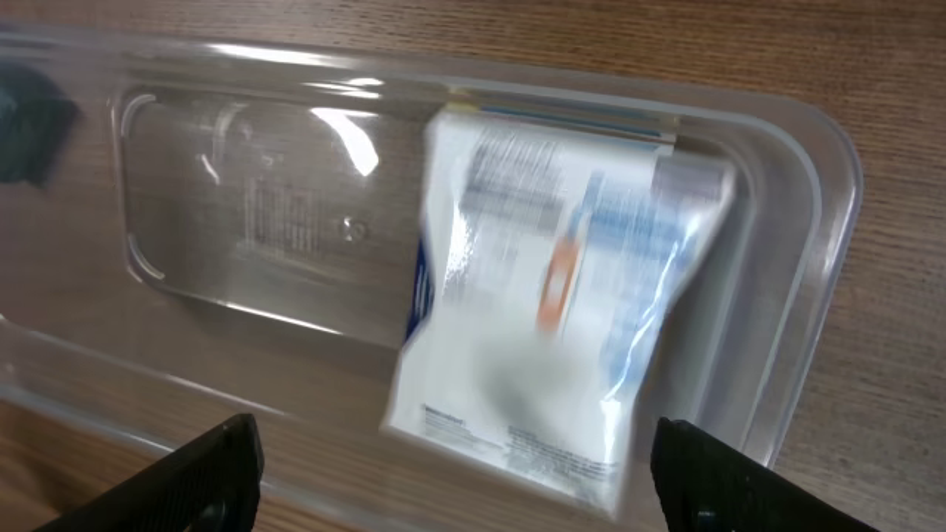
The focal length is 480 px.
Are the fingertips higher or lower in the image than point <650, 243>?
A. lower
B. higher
A
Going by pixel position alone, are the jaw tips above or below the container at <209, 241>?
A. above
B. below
B
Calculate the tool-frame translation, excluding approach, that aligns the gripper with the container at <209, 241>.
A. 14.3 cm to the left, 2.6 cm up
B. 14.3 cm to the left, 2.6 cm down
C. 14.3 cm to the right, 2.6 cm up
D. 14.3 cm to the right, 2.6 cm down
B
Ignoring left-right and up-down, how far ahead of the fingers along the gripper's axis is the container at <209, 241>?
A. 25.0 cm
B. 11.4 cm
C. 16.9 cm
C
